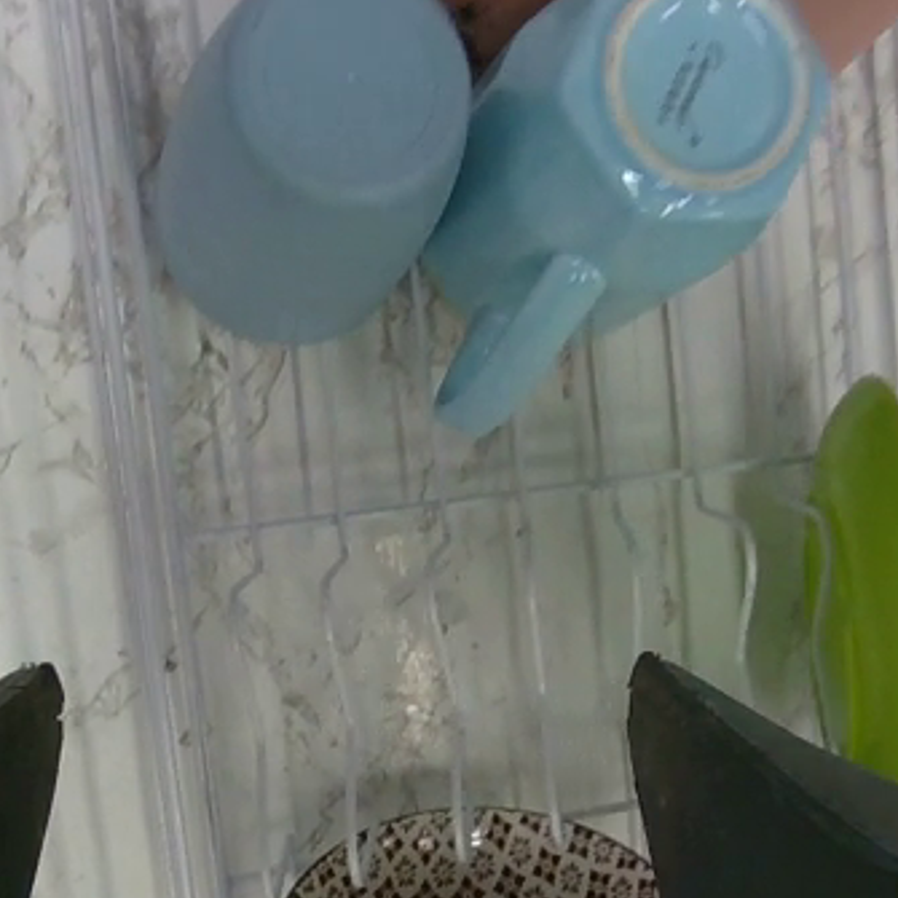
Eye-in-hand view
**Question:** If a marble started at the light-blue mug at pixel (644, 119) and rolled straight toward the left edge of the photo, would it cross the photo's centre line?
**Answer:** yes

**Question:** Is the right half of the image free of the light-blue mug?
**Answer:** no

